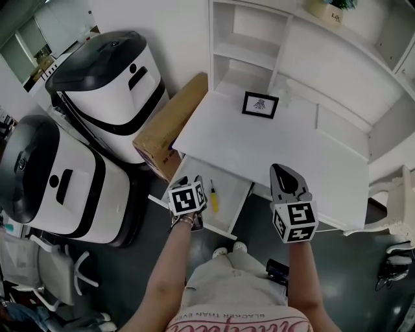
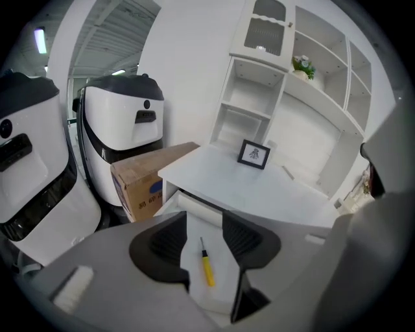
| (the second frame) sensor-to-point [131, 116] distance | 42 cm |
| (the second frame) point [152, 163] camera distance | 41 cm |
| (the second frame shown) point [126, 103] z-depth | 36 cm |
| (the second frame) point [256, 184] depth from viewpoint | 33 cm |
